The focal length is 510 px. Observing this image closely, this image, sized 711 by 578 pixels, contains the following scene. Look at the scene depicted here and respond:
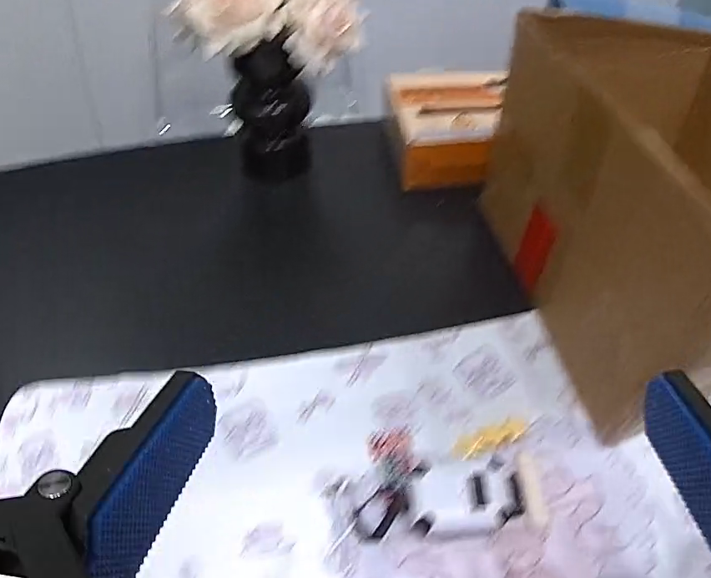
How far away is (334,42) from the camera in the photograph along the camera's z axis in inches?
15.69

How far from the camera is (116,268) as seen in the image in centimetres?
46.4

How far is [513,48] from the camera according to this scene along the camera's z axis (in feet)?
1.213

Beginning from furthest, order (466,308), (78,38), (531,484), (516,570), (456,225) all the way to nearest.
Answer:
(78,38)
(456,225)
(466,308)
(531,484)
(516,570)

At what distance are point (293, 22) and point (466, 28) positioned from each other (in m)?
1.110

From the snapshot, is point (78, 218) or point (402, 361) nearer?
point (402, 361)

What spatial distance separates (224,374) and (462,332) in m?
0.198

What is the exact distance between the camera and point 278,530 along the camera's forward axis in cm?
32.2

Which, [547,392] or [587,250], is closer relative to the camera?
[587,250]

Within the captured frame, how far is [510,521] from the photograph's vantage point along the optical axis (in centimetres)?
32.0

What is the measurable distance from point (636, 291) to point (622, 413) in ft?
0.314

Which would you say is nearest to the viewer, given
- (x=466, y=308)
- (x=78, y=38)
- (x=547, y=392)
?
(x=547, y=392)

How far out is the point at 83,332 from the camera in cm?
41.7

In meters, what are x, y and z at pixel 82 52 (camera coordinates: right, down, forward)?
(-0.740, -0.580, 1.103)

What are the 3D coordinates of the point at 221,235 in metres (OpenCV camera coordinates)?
(-0.133, -0.050, 0.493)

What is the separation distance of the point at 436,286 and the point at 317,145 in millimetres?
242

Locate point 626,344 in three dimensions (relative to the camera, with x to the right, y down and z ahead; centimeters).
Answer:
(17.5, 4.0, 30.1)

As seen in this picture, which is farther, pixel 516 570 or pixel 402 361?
pixel 402 361

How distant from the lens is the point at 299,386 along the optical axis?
1.291 feet

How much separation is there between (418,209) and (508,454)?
0.874 feet

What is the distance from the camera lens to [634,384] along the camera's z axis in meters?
0.299

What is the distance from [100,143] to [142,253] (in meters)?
1.089

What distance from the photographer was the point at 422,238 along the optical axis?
49.2 centimetres
